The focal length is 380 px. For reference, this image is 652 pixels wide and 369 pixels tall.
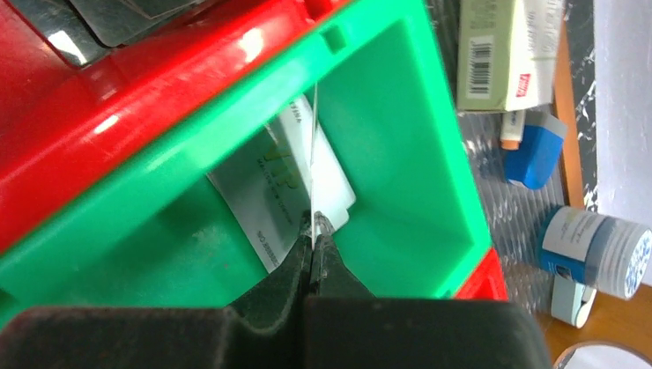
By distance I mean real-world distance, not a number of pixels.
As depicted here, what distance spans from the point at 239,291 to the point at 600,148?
436 millimetres

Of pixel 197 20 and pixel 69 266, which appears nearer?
pixel 69 266

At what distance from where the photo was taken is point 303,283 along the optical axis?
94 millimetres

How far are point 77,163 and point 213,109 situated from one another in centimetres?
2.7

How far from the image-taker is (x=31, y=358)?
0.03 m

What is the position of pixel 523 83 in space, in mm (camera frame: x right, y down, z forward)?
(105, -54, 202)

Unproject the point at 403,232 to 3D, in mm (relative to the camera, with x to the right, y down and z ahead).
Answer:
(38, 23, 185)

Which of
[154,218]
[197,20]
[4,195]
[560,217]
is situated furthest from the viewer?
[560,217]

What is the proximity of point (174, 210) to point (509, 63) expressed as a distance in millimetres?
175

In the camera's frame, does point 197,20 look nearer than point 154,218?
Yes

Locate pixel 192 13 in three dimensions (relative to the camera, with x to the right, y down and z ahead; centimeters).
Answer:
(-4.6, -5.9, 13.4)

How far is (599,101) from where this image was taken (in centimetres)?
39.9

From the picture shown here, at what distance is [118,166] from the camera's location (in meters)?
0.08

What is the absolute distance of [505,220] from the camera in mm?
323

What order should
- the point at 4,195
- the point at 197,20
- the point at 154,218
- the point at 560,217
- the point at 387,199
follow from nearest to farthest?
the point at 4,195 → the point at 197,20 → the point at 154,218 → the point at 387,199 → the point at 560,217

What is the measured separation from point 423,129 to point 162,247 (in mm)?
114

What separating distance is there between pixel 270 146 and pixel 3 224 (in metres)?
0.12

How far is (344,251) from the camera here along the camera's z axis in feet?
0.64

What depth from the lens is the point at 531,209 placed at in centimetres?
33.7

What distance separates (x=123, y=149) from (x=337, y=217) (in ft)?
0.47

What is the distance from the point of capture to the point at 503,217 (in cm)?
32.1

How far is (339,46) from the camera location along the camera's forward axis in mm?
99
